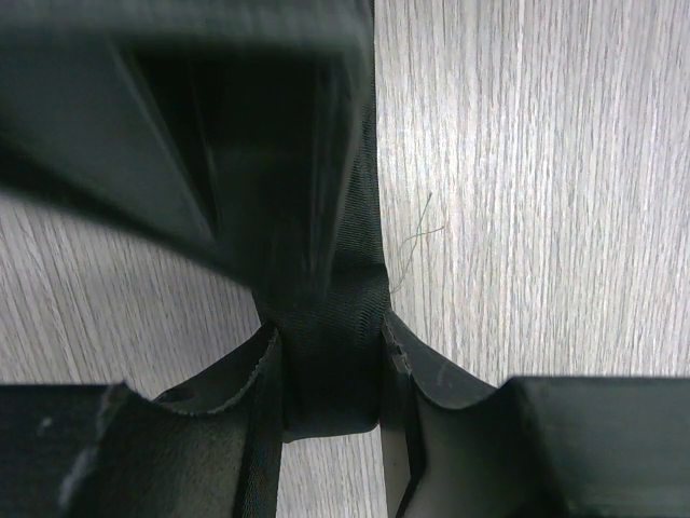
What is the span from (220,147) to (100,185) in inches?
0.87

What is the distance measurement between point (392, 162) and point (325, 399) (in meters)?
0.080

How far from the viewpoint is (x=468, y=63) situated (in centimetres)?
13.6

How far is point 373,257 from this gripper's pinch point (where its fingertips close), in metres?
0.027

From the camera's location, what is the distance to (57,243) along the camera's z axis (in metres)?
0.143

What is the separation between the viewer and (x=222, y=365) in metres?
0.092

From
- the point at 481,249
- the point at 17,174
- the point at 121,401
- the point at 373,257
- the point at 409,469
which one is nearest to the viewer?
the point at 121,401

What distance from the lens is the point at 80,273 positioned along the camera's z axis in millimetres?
146

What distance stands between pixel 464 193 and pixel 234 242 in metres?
0.091

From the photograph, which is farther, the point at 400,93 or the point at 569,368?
the point at 569,368

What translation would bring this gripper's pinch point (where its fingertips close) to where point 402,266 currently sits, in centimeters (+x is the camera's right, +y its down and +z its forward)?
(2.4, -1.7, 0.5)

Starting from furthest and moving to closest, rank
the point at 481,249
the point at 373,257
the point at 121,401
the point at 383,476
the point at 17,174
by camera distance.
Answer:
the point at 383,476 > the point at 481,249 > the point at 373,257 > the point at 17,174 > the point at 121,401

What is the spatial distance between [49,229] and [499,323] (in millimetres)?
165

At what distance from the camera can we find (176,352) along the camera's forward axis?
15.7 centimetres

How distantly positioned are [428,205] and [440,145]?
2.1 cm

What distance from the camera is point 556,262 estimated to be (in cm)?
15.9

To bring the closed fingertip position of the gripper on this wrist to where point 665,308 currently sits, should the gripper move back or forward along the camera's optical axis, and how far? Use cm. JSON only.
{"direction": "forward", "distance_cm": 1.8}

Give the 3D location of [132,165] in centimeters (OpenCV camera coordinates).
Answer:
(-3.5, -1.6, 6.8)

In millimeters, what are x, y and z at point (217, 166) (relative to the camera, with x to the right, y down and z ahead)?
(-22, -16, 71)

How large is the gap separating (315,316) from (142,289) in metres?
0.068

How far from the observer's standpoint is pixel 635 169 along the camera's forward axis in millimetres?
151

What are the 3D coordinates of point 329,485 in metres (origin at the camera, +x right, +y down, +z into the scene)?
(-0.007, 0.095, 0.179)

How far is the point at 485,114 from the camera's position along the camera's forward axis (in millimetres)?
141

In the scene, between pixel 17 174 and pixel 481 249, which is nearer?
pixel 17 174

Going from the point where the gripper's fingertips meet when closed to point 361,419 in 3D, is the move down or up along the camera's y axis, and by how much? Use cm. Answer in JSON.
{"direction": "down", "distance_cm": 3.2}

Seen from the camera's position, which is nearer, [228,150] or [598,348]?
[228,150]

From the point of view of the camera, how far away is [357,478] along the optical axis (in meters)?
0.179
